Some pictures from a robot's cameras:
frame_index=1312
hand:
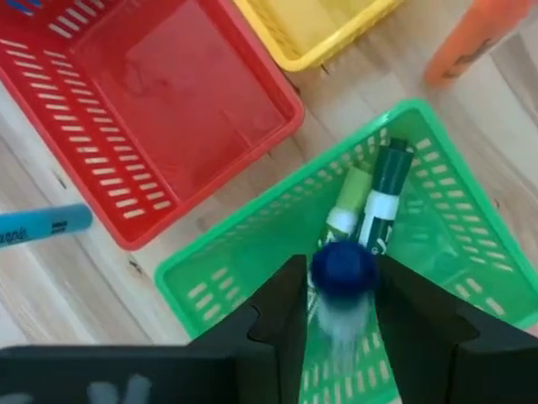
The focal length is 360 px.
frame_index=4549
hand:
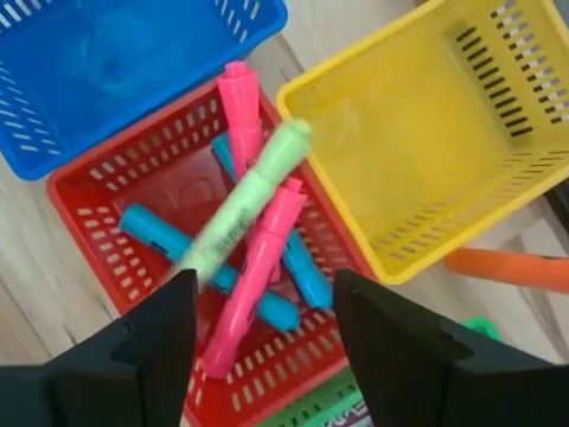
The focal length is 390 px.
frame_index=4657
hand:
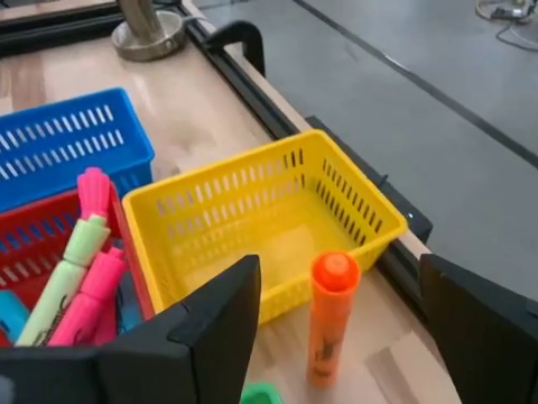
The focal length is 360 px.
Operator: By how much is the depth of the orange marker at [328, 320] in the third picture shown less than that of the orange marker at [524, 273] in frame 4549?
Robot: 4.2 centimeters
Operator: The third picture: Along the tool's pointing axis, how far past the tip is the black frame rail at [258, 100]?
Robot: ~30.8 centimeters
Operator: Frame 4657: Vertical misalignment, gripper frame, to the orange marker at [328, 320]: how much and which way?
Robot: 4.1 centimeters down
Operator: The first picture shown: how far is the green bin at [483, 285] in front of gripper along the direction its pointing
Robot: ~6.7 centimeters
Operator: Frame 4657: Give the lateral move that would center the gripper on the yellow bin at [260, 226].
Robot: 4.6 centimeters left
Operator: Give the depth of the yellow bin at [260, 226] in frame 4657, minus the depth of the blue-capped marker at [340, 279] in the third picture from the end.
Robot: 19.8 centimeters
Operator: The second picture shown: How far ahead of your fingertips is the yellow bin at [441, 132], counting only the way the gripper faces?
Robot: ~15.4 centimeters
